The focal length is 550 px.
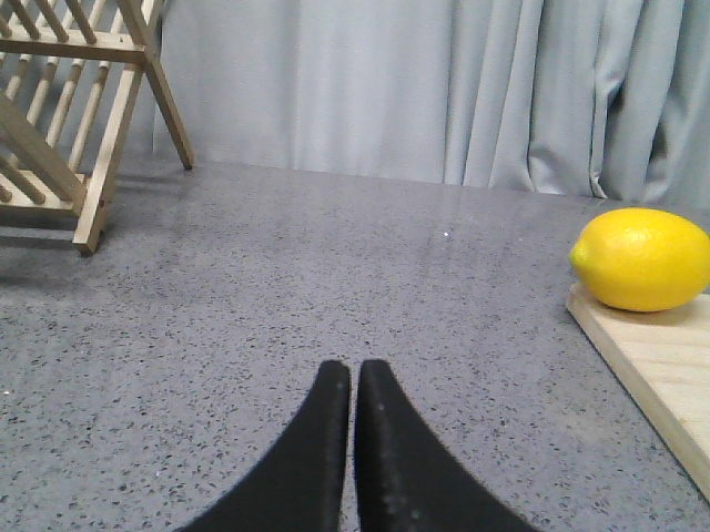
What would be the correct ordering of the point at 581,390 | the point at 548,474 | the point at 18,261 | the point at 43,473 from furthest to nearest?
the point at 18,261 → the point at 581,390 → the point at 548,474 → the point at 43,473

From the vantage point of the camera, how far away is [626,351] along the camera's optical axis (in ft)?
0.992

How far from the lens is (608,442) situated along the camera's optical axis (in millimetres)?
258

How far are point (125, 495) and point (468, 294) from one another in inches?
10.28

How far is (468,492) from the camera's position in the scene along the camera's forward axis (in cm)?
7.1

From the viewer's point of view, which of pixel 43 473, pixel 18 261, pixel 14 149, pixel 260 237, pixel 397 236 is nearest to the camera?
pixel 43 473

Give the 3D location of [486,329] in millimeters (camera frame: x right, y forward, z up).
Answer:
(84, 350, -55)

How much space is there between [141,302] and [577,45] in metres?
0.544

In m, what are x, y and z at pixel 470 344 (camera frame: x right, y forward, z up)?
(0.070, 0.331, -0.061)

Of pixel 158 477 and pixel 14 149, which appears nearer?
pixel 158 477

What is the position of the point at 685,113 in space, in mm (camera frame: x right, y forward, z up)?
(392, 657, 155)

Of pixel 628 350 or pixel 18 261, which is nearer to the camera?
pixel 628 350

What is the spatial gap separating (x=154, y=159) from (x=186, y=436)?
512mm

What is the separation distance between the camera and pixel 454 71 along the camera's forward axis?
0.675 meters

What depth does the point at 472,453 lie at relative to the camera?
9.58 inches

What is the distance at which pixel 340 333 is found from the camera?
33.1 cm

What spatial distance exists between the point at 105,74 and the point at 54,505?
38.8cm

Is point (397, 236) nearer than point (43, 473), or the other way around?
point (43, 473)

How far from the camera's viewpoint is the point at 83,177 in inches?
16.76

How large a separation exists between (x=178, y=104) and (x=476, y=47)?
1.206 feet

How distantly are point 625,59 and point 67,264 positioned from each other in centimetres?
60.2

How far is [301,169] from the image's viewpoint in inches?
28.22

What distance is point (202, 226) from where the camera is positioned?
0.482 meters
